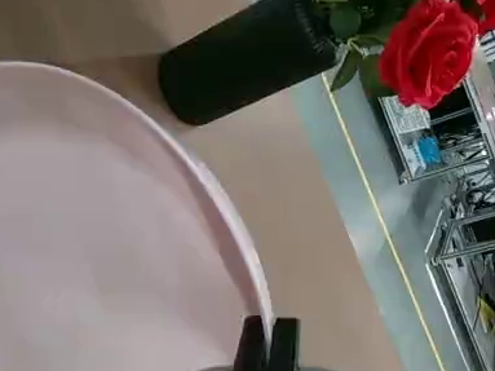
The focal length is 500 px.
the black vase near 273,44 - width: 9.1 centimetres
farther one between the black vase near 273,44 and the round plate near 73,263: the black vase
